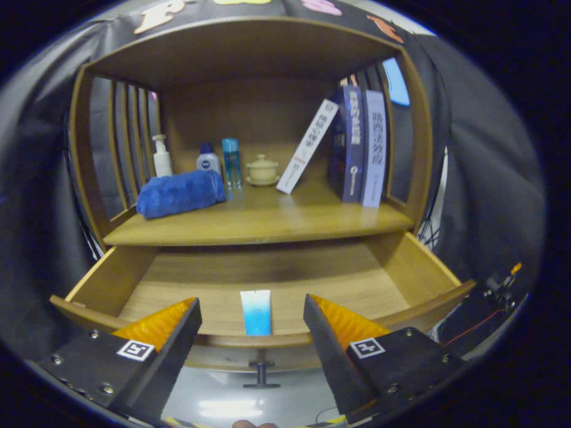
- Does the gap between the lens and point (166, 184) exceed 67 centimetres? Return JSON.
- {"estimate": false}
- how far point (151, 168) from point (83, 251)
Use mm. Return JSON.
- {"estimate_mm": 450}
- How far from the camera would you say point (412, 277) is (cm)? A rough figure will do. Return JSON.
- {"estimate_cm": 27}
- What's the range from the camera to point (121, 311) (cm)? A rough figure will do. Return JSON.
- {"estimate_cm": 21}
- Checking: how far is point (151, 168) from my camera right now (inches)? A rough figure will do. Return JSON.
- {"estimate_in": 16}
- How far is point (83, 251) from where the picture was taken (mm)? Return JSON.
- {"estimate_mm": 418}
